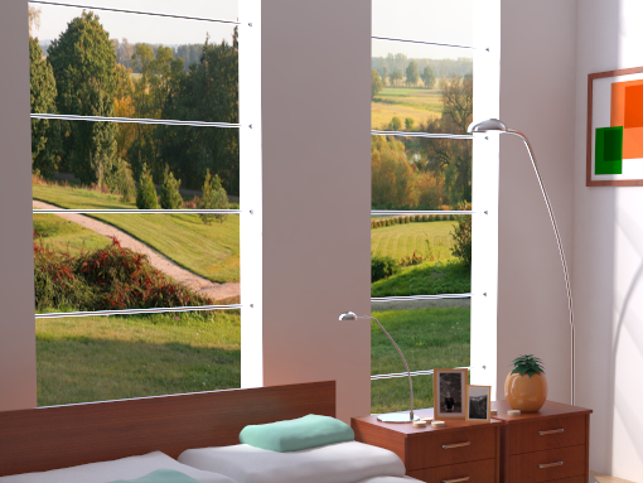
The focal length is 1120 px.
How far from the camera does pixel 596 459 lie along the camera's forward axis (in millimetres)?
5122

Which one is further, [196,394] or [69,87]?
[69,87]

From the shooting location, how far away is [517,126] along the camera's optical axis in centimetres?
506

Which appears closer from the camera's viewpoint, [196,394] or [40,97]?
[196,394]

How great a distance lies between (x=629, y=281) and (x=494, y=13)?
1.34m

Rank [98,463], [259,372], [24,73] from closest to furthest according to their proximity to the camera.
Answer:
[98,463], [24,73], [259,372]

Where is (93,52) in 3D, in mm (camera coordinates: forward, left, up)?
(6215, 1232, 1023)

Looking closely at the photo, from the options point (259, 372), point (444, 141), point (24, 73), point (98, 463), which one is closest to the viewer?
point (98, 463)

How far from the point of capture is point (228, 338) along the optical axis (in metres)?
6.57

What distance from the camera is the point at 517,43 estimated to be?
505 cm

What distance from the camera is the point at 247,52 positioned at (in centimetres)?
449

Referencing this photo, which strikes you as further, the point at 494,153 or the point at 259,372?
the point at 494,153

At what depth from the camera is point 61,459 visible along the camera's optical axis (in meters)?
3.76

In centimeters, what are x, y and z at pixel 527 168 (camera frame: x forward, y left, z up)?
(510, -94, 33)

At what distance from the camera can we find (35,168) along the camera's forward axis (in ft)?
19.9

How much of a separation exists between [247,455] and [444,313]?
3.36 metres

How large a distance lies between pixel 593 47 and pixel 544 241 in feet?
3.01

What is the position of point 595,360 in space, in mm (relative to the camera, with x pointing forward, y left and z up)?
(5127, -1277, -551)

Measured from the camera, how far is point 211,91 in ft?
21.3

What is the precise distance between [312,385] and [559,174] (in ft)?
5.64

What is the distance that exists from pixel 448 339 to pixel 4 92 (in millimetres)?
3714

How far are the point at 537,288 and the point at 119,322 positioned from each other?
8.01ft

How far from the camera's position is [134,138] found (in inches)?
249
